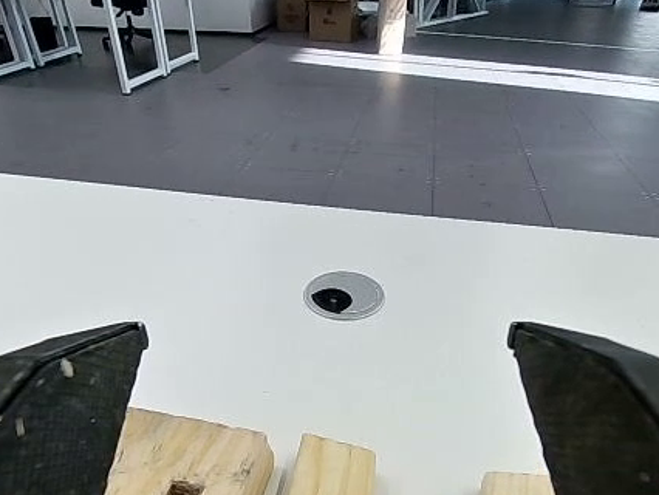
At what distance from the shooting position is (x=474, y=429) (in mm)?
238

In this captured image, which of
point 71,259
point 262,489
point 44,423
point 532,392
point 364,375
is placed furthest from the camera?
point 71,259

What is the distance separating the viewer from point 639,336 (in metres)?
0.299

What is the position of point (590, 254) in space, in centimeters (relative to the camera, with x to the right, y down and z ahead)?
(21.1, 0.6, 38.3)

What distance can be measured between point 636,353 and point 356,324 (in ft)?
0.805

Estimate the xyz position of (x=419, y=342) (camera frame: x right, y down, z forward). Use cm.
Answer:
(5.8, 6.1, 29.6)

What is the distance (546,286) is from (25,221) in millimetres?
443

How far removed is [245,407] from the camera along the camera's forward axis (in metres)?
0.250

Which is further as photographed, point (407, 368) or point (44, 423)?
point (407, 368)

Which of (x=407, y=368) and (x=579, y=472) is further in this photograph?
(x=407, y=368)

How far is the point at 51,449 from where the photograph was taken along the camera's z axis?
6.6cm

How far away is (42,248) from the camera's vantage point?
0.391 metres

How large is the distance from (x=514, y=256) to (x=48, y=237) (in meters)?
0.388

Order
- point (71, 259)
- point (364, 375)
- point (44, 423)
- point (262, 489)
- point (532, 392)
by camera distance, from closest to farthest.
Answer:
point (44, 423) → point (532, 392) → point (262, 489) → point (364, 375) → point (71, 259)

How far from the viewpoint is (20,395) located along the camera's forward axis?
6.2 cm

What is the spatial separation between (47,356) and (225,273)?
29.3 cm

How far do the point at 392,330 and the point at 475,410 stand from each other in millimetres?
77

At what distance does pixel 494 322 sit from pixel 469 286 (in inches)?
1.61

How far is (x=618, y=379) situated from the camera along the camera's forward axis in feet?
0.211

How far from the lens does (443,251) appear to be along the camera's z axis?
0.386m

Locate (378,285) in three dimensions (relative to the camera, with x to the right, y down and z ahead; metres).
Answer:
(0.036, 0.029, 0.346)

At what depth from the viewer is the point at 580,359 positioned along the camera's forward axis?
73mm

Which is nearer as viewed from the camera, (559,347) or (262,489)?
(559,347)
